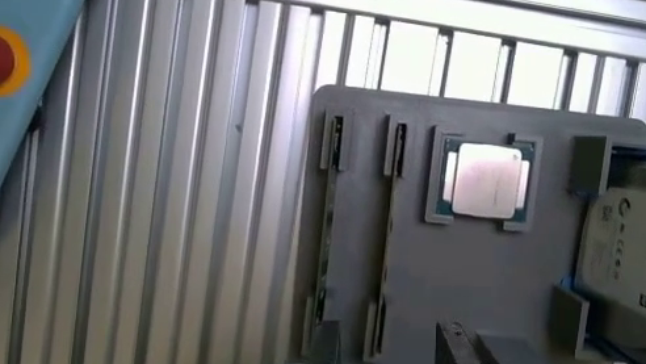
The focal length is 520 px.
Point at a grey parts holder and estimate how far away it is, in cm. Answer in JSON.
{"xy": [391, 267], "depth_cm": 31.9}
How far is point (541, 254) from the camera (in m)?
0.32
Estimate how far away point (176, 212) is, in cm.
32.4
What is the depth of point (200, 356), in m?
0.33
